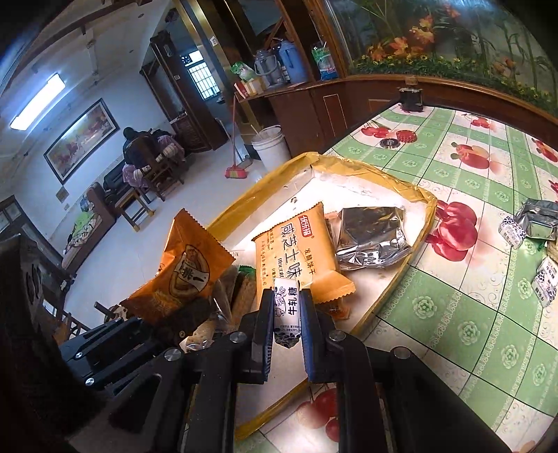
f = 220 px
What's the range from the camera to the small white candy packet @ <288, 314> (cm)? Leave out the unit. Answer: 10.7
What is the depth value of the silver packet @ <370, 233> (cm)? Leave out the unit. Answer: 17.5
How far is point <430, 126> from me, looking through this camera (cm)? Leave out the unit. Answer: 31.4
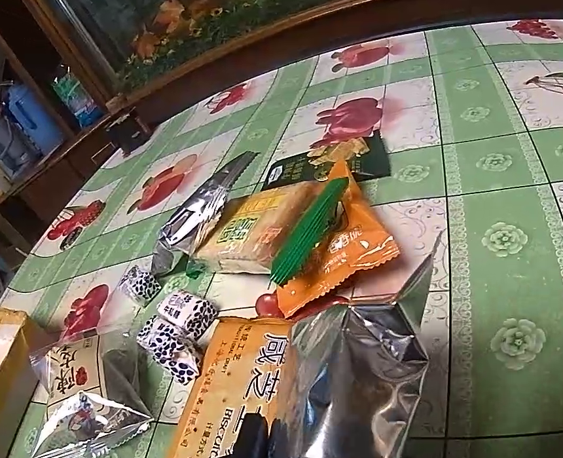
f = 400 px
What's the range from the camera to the long orange biscuit pack @ <226, 395> (cm)? Leave out the unit. Answer: 15.0
What is the depth value of the crumpled silver packet @ <353, 401> (cm)? Leave out the unit. Answer: 8.2
How far is point <503, 457> from me, looking through this camera (cm)? Leave out the unit. Answer: 10.3
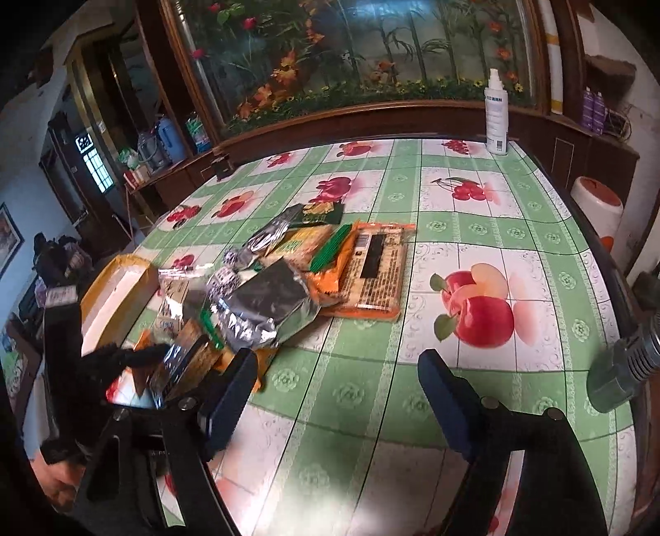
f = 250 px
What's the range from the camera to the foil bag @ <268, 301> (cm)? Leave out the unit. Answer: 19.6
What is the depth value of point <154, 399> (cm)? Leave out the unit. Answer: 17.9
How far is the white spray bottle @ <495, 111> from me, looking through this camera (cm)? Leave out the unit. Answer: 30.4
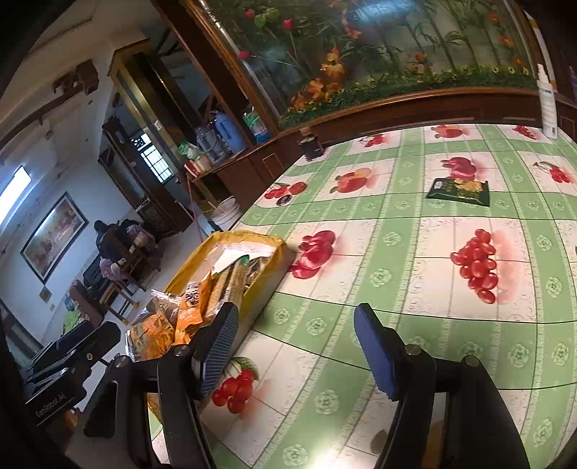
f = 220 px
What's the range from the camera to the tray @ <267, 274> (cm)? Leave out the unit. Answer: 26.9
What is the depth value of point <329, 103> (cm)? Leave out the unit. Answer: 108.0
How far is the dark green snack packet @ <458, 191> from me, looking through this camera (cm)? Leave out the unit. Answer: 22.9
